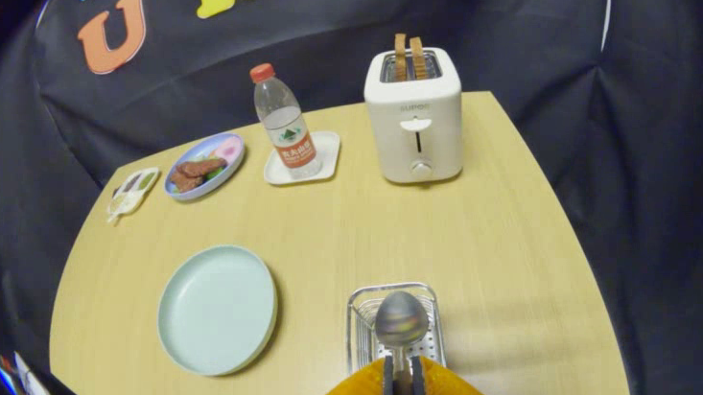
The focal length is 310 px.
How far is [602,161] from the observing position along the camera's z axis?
642 millimetres

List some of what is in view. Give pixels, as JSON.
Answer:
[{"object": "spoon", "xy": [401, 319]}, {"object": "wire cutlery holder", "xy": [363, 325]}]

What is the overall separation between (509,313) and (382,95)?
1.047 ft

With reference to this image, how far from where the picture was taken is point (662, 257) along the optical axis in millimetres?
421

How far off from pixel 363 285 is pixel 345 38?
650 millimetres

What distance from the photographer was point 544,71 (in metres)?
0.639

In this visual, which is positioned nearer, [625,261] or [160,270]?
[160,270]

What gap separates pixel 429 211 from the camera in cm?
41.2

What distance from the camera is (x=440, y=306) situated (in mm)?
301

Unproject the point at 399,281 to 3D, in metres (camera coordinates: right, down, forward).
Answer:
(0.053, 0.110, 0.340)

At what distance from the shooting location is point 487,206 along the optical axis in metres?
0.391

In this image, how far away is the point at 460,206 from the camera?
40.4 centimetres

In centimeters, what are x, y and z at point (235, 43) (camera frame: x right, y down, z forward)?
(-32.8, -46.6, 67.5)

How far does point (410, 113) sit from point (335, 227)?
20.3 cm

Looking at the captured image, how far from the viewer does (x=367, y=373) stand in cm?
11.1

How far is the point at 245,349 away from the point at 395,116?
1.202ft

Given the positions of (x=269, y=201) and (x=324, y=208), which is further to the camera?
(x=269, y=201)

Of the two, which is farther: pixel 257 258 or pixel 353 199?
pixel 353 199
